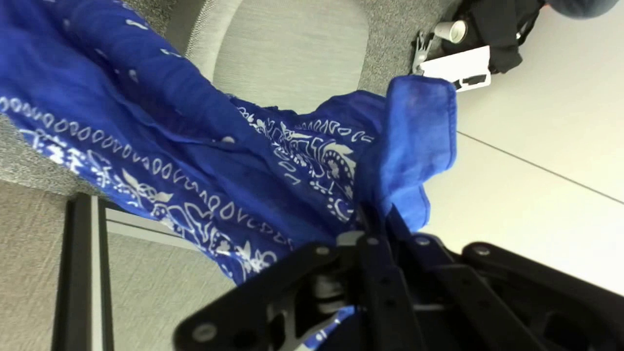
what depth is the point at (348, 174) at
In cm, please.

~17.5cm

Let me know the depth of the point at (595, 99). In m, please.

~1.362m

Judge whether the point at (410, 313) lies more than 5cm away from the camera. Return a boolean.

true

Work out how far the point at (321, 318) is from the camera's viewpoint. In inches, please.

~4.8in

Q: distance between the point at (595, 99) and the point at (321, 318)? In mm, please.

~1676mm

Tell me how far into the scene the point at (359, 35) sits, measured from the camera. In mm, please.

~912mm

